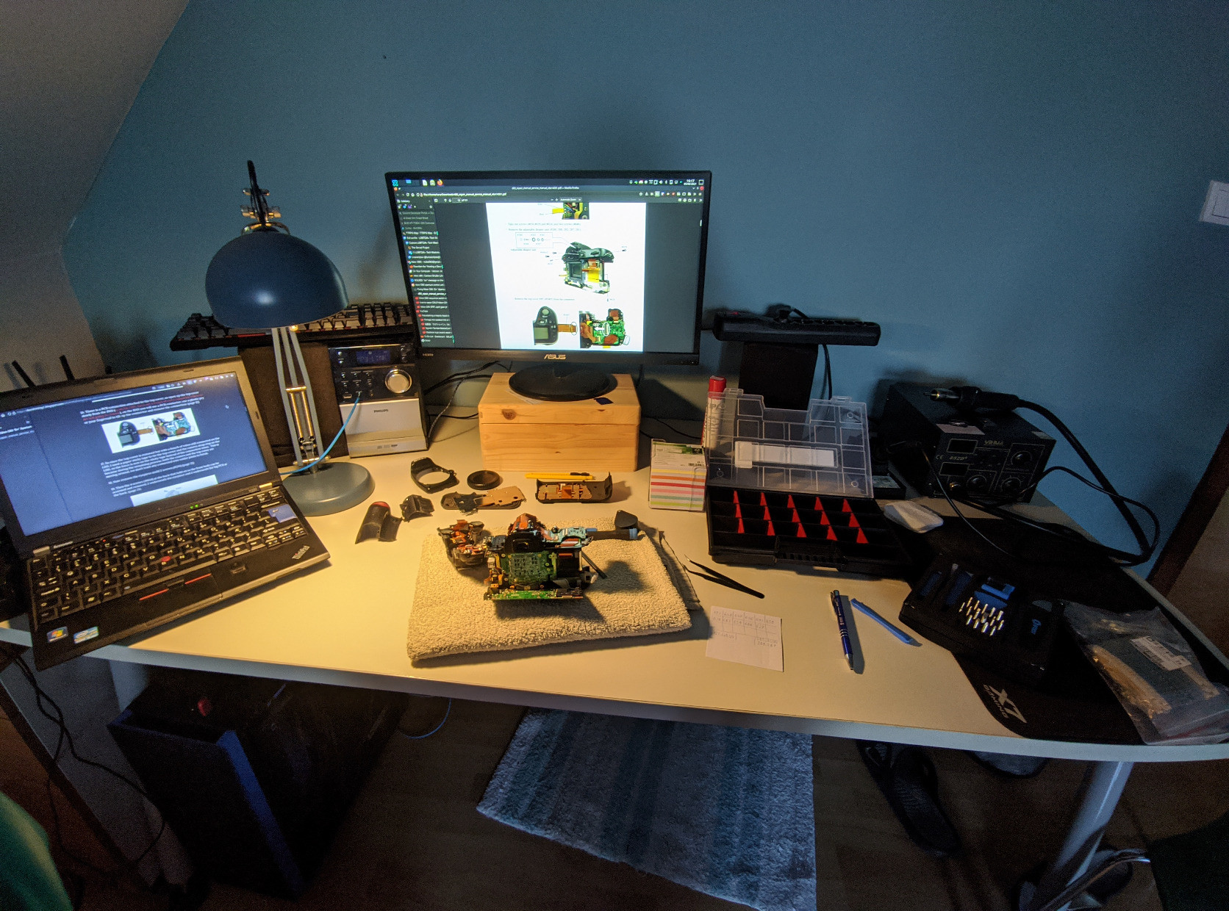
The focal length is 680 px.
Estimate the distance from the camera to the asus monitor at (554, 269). 1074 millimeters.
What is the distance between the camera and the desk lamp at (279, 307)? 851 millimeters.
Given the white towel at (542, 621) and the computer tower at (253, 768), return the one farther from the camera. The computer tower.
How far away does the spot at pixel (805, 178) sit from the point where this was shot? 1126 millimeters.
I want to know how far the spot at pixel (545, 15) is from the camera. 1056 millimeters.
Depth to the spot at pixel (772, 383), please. 1177 millimeters.
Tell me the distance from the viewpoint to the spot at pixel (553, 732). 1377 millimeters.
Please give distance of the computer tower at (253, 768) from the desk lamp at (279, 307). 644 millimeters.
